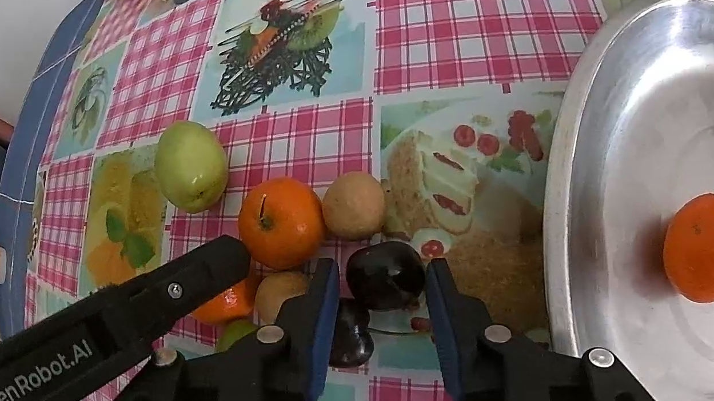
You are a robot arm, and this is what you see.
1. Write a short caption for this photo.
Robot gripper reaching for fruit
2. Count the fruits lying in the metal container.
There is one fruit in the metal container.
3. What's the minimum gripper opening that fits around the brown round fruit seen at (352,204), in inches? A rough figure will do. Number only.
1
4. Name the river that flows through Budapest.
The Danube
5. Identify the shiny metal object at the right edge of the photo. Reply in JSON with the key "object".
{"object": "tray"}
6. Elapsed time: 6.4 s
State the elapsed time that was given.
The elapsed time is 6.4 s.
